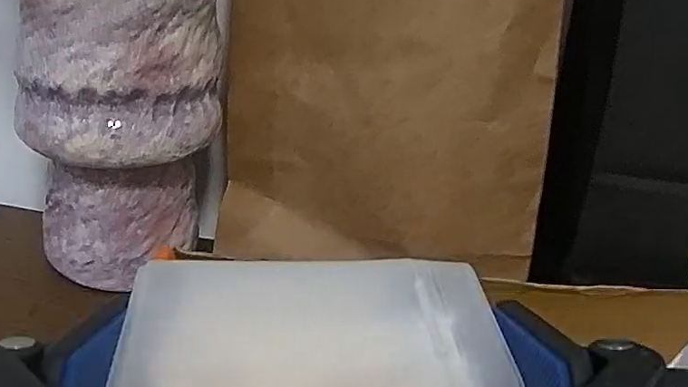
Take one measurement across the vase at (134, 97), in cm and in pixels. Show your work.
True span ≈ 12.6 cm
Endpoints: (17, 95), (221, 99)
Span in pixels = sqrt((221 - 17)^2 + (99 - 95)^2) = 204 px
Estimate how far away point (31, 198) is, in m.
0.538
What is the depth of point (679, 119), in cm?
33.9
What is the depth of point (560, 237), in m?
0.392
